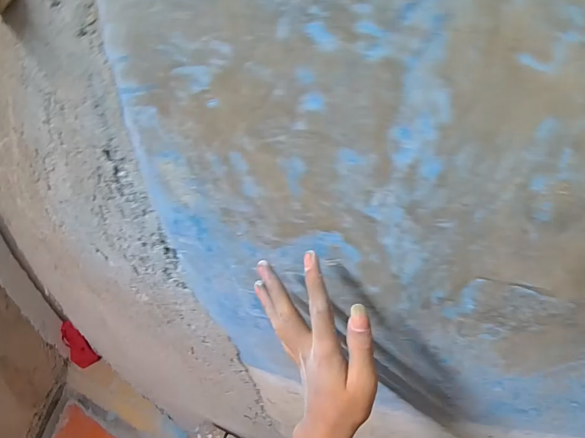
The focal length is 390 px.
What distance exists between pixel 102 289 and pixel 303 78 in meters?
0.617

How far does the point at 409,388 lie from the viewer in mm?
451

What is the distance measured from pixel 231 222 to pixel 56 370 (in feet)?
7.108

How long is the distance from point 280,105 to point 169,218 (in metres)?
0.215

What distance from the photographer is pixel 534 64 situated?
17.1 centimetres

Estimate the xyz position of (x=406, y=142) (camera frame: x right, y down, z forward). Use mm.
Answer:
(72, -51, 243)

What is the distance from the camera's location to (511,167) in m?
0.216

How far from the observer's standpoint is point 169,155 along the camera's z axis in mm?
353

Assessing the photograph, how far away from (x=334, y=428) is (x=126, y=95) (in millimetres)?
354

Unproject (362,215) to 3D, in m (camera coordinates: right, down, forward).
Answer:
(0.054, -0.003, 0.300)

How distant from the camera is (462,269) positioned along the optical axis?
288 mm

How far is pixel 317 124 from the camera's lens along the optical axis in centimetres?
26.4

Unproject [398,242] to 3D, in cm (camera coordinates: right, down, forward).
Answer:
(8.5, 1.8, 30.0)

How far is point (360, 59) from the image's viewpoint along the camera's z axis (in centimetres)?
22.1

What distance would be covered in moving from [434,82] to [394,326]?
255 mm

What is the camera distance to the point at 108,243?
538 mm

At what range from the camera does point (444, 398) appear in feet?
1.421
